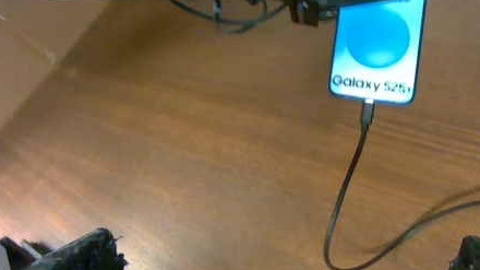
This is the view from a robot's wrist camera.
### Robot: what's my move to the phone in my own frame, on all axes in cm? No need to be exact. Reply in plain English.
Shift 8 cm to the right, 2 cm up and 25 cm forward.

